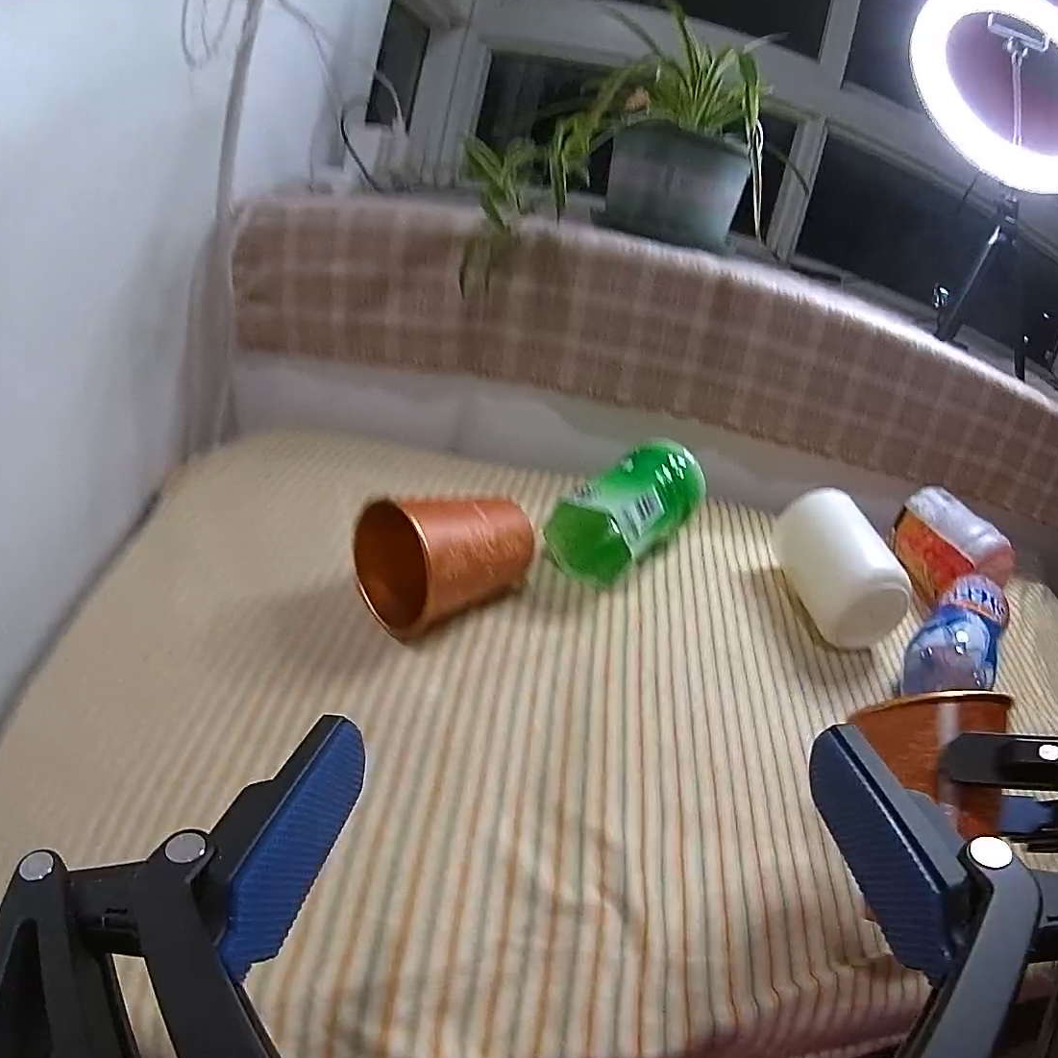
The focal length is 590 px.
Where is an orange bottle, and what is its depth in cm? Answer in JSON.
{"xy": [954, 544], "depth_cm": 40.9}
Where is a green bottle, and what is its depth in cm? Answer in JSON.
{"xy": [627, 525], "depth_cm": 35.0}
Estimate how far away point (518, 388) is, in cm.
47.4
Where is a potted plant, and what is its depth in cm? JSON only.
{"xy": [676, 179], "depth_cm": 44.6}
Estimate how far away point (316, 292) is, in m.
0.414
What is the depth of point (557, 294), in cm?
42.4
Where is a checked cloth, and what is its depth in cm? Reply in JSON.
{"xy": [627, 332], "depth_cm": 44.0}
